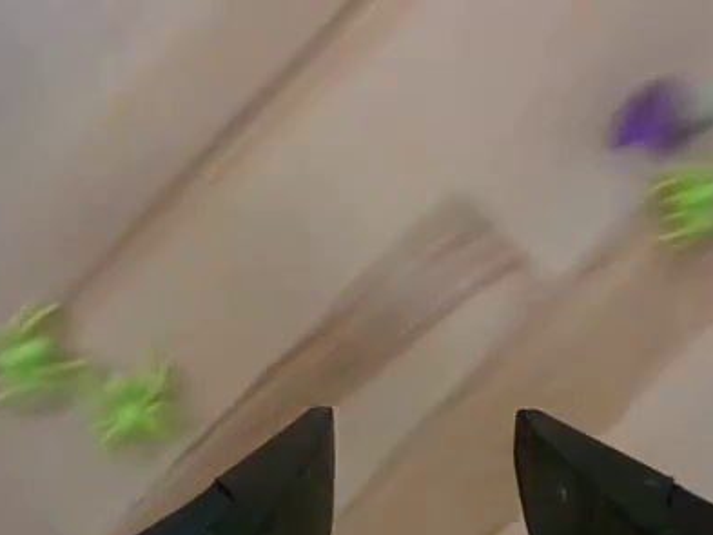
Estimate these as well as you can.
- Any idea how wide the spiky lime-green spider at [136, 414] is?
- Looks like 21 millimetres.
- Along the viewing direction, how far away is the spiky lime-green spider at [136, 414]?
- That's 169 millimetres.
